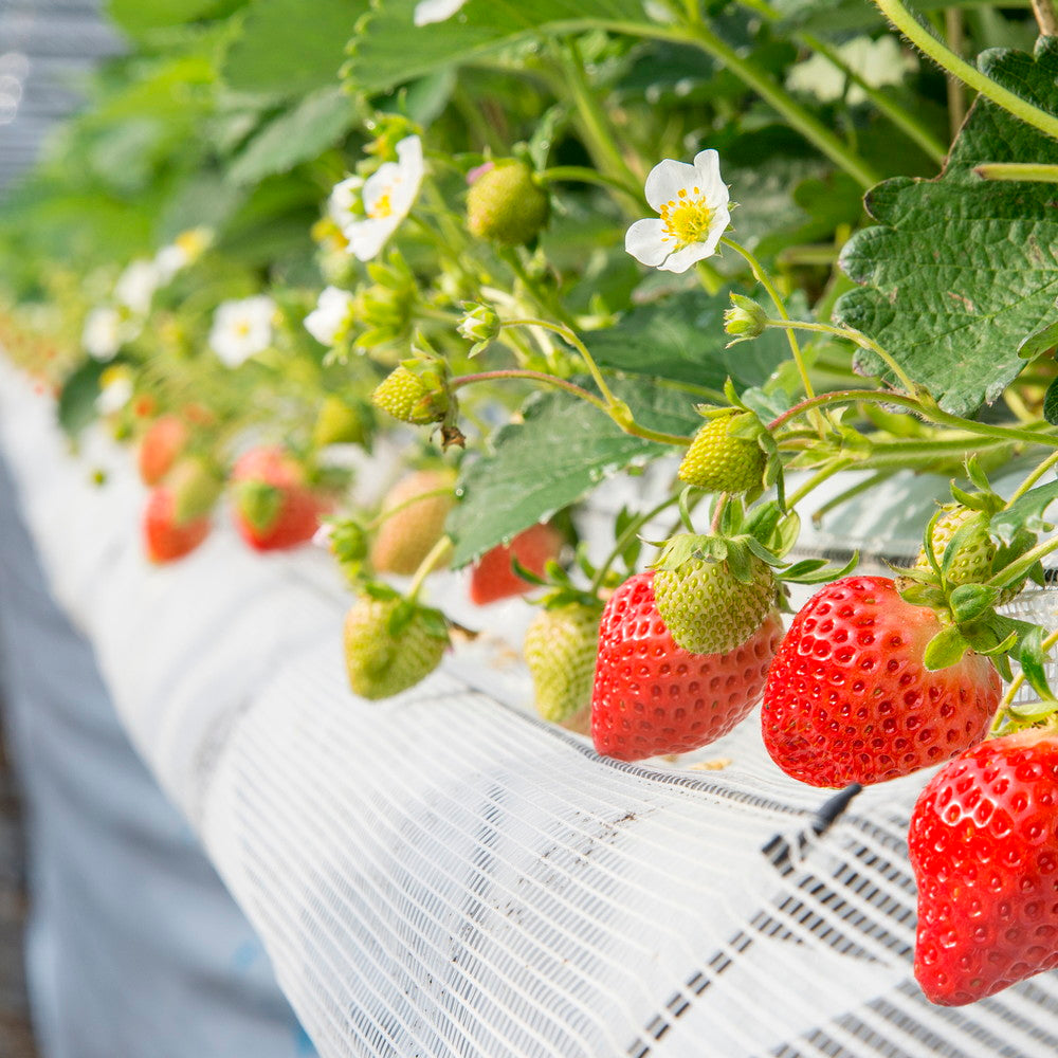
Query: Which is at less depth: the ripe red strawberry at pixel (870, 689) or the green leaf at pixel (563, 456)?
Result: The ripe red strawberry.
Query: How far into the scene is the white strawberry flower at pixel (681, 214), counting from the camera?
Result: Approximately 31.5 cm.
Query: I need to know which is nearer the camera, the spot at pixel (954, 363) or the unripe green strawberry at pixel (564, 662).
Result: The spot at pixel (954, 363).
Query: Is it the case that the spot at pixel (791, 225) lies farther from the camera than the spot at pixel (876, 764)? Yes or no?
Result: Yes.
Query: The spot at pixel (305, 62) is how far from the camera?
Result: Approximately 50.5 cm.
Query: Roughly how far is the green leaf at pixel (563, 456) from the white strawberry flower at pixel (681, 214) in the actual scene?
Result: Approximately 6.9 cm.
